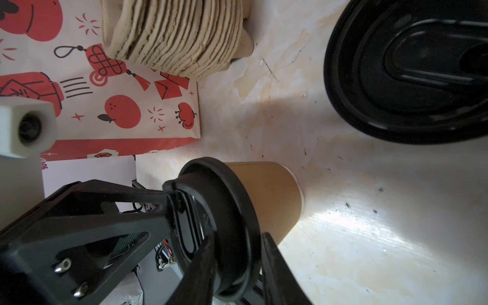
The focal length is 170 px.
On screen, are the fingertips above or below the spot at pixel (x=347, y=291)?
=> above
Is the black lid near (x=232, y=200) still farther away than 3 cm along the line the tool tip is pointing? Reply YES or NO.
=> NO
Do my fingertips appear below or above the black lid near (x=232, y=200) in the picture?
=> below
